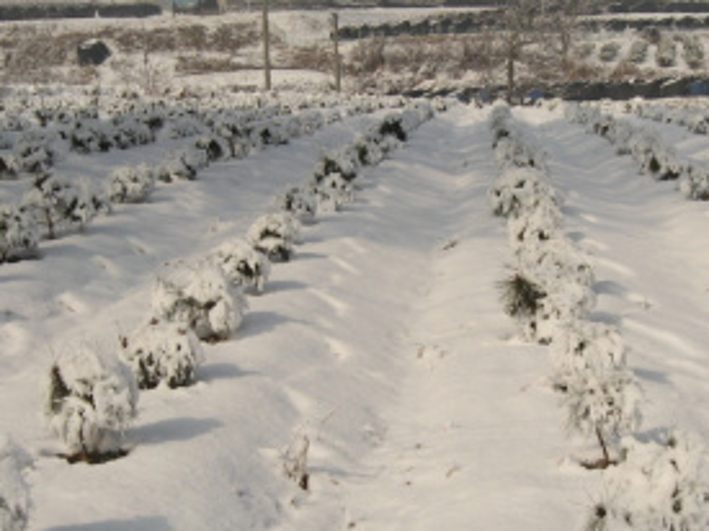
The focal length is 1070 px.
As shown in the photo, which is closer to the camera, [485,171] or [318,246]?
[318,246]

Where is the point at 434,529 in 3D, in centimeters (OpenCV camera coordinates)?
(48, 156, 625)

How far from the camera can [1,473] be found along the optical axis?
18.0 feet

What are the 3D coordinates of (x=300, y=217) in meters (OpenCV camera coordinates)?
(-0.75, -0.69, 15.64)

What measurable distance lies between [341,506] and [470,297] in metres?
5.20

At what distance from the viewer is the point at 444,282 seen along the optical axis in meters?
12.8

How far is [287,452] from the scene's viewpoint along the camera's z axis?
7.05 meters

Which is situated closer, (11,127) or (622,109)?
(11,127)

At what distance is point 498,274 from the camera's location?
12.4 metres

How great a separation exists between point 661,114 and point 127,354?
106 ft

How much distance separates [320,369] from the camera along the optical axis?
9.27 metres

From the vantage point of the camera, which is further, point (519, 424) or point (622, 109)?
point (622, 109)

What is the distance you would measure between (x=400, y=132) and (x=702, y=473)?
24.6m

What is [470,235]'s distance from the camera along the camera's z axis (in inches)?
610

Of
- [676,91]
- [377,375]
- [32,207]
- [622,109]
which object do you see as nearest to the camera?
[377,375]

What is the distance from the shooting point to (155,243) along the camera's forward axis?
14.4m

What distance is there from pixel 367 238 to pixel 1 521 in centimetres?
978

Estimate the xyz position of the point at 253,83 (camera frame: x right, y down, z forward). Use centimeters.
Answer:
(-577, -1067, 6418)

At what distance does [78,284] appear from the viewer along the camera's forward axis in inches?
474

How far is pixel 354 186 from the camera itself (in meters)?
19.0

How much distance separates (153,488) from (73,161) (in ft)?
49.2

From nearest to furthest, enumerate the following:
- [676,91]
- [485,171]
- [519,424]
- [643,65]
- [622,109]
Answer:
[519,424] → [485,171] → [622,109] → [676,91] → [643,65]

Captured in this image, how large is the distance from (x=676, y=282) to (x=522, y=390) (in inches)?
188
